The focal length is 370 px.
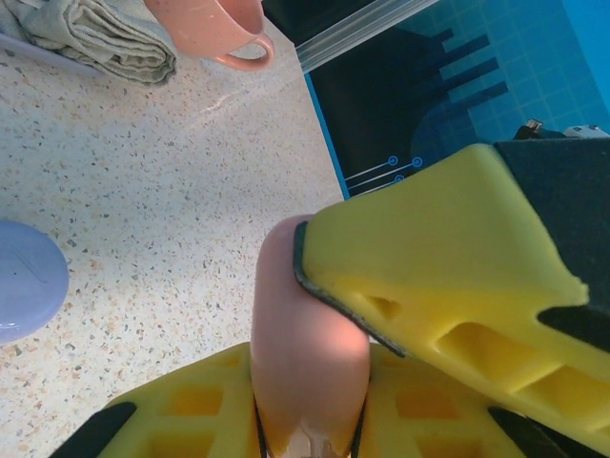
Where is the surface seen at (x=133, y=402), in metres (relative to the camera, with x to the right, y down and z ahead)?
(-0.029, 0.030, 0.063)

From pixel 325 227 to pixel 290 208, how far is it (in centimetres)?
37.4

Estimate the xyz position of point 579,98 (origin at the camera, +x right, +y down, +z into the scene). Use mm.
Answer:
(417, -197, 558)

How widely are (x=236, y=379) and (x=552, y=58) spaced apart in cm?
70.2

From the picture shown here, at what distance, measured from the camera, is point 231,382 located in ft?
0.227

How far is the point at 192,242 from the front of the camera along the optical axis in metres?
0.270

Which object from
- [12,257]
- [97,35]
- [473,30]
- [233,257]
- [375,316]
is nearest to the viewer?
[375,316]

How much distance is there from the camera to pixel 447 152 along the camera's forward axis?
0.637 metres

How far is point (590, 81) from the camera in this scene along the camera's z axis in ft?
1.809

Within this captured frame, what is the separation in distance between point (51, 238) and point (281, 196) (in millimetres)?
267

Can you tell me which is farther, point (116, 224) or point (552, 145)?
point (116, 224)

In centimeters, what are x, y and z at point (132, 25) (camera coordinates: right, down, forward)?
(-9.7, -11.5, 20.7)

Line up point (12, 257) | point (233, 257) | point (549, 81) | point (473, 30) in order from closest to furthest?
point (12, 257) < point (233, 257) < point (549, 81) < point (473, 30)

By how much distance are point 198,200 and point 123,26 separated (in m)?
0.128

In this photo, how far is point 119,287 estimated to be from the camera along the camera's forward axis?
206 millimetres

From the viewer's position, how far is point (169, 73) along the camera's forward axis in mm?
243

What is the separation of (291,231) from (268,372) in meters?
0.025

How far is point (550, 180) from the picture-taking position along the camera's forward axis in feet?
0.174

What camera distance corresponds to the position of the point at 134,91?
26.9cm

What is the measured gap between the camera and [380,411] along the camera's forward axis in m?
0.061

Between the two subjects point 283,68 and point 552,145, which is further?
point 283,68

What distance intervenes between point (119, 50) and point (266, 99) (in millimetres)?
284

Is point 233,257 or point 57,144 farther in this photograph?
point 233,257
